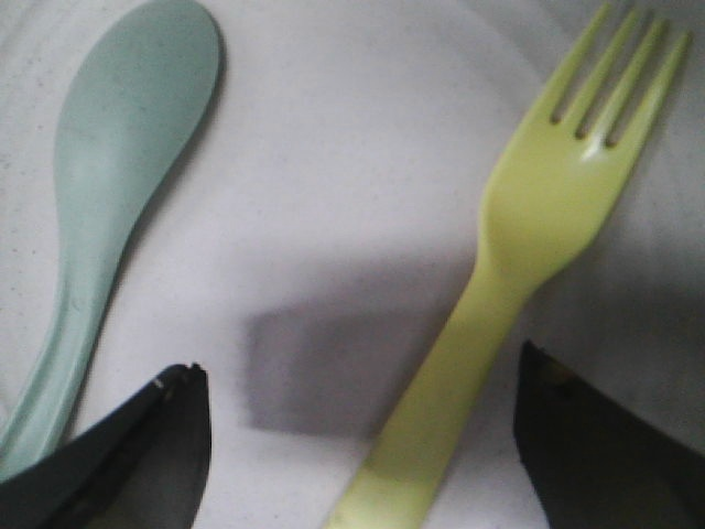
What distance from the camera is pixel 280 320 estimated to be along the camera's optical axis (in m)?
0.137

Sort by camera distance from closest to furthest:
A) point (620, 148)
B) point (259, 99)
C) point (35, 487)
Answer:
point (35, 487) → point (620, 148) → point (259, 99)

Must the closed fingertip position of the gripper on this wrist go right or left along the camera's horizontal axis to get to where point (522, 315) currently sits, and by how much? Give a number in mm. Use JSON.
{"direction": "right", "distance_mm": 36}

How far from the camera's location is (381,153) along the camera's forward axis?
12.6cm

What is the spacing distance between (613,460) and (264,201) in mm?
91

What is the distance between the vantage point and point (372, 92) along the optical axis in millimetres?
125

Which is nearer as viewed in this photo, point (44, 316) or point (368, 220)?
point (368, 220)

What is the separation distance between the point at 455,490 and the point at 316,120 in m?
0.095

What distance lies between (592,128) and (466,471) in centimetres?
8.3

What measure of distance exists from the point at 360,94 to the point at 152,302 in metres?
0.076

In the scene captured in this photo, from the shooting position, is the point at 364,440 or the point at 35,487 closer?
the point at 35,487

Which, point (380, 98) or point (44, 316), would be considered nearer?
point (380, 98)

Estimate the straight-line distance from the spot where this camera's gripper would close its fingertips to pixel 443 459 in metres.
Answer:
0.025

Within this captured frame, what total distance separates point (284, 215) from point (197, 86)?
3.6 centimetres

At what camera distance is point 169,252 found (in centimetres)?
14.2

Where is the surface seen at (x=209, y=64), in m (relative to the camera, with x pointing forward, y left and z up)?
(0.129, 0.033, 0.044)

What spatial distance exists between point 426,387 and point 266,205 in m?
0.058

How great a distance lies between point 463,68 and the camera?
120mm

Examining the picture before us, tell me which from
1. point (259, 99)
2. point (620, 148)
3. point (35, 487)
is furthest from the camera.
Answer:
point (259, 99)

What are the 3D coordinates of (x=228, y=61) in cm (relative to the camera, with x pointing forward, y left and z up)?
(13.2, 2.9, 4.6)

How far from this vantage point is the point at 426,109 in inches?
4.83

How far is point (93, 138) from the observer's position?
127mm

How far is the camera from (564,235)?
113mm

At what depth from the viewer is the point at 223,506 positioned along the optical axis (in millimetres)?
145

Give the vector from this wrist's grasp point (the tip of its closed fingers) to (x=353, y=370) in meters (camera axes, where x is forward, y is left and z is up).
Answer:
(0.017, 0.002, 0.003)

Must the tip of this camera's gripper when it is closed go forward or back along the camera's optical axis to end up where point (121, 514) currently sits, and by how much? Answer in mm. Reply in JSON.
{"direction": "back", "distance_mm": 38}

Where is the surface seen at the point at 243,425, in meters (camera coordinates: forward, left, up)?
(0.142, 0.027, -0.045)
